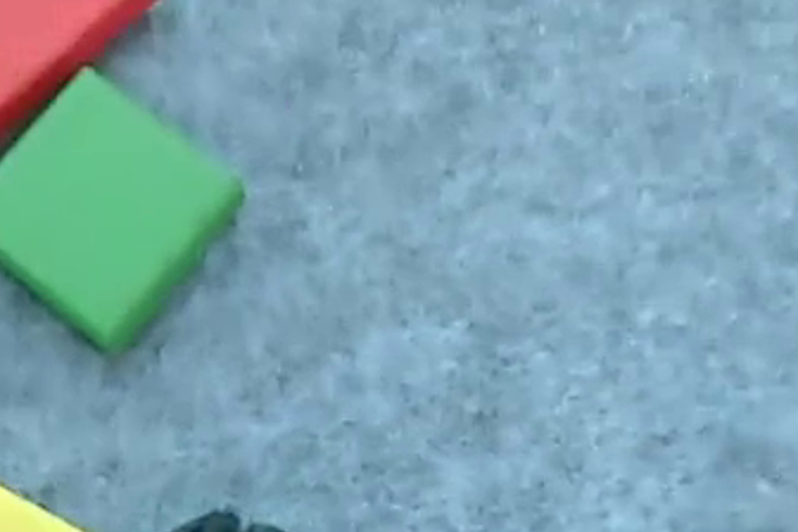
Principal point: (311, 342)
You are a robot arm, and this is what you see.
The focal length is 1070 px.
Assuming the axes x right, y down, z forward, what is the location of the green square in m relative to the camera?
(-0.035, -0.023, 0.178)
